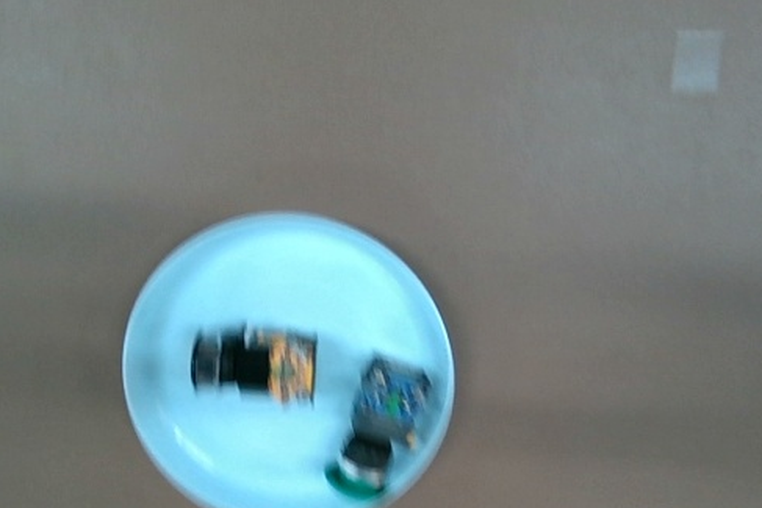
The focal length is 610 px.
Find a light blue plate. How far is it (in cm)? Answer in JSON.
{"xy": [244, 455], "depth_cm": 36.8}
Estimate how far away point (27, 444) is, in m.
0.37
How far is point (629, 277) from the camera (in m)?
0.34
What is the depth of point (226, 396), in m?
0.36
